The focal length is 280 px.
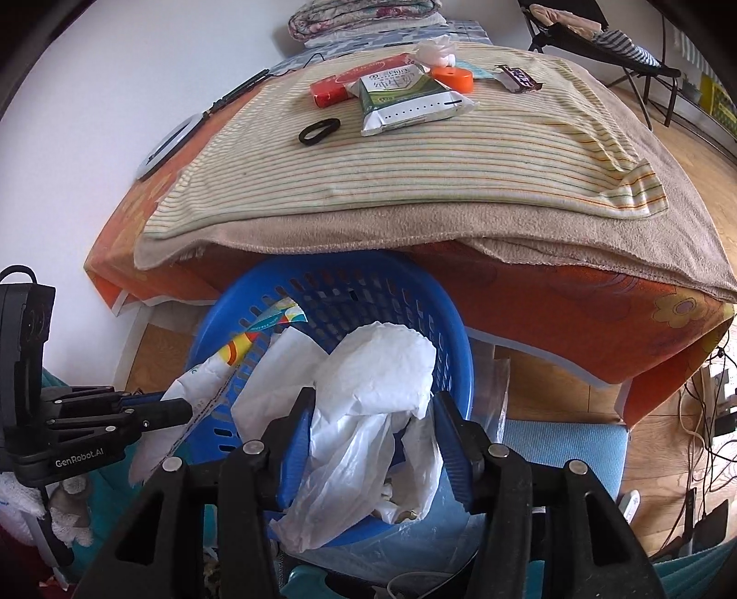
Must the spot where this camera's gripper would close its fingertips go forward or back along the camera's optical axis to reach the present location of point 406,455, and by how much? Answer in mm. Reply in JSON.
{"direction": "back", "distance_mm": 23}

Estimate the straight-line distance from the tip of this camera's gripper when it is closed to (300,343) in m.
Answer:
0.053

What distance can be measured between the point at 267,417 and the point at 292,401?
0.017 m

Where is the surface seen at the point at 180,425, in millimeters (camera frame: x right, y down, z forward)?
(-126, 69, 148)

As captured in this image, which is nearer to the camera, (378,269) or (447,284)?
(447,284)

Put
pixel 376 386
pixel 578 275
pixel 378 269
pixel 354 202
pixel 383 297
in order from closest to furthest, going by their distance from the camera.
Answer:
1. pixel 376 386
2. pixel 578 275
3. pixel 354 202
4. pixel 378 269
5. pixel 383 297

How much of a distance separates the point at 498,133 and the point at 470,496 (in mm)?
234

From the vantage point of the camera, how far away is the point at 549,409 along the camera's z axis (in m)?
0.345

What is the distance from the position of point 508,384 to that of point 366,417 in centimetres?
34.3

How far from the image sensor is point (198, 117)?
0.488 m

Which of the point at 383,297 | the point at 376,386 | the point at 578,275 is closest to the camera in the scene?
the point at 376,386

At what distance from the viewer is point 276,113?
294 mm

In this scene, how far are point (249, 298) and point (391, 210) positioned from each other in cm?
17.4

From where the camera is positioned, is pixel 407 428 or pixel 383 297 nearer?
pixel 407 428

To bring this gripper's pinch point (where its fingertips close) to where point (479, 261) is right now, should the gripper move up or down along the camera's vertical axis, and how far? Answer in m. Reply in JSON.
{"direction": "up", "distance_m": 0.071}

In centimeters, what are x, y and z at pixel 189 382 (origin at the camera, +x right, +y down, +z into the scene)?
(-12.0, 4.1, 15.7)

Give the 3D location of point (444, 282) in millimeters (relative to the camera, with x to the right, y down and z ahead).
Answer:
(57, -29, 214)

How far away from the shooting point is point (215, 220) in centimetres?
20.6

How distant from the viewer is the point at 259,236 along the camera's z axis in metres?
0.190

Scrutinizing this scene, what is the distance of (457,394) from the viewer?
0.528ft

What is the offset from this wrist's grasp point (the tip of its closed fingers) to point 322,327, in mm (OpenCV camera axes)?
(-63, -27, 227)

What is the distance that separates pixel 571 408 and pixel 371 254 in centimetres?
37.3

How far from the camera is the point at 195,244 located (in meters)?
0.200

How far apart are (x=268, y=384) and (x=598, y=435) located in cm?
44.7

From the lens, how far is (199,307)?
63.9 cm

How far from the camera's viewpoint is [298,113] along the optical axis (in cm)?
27.5

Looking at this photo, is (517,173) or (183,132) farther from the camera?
(183,132)
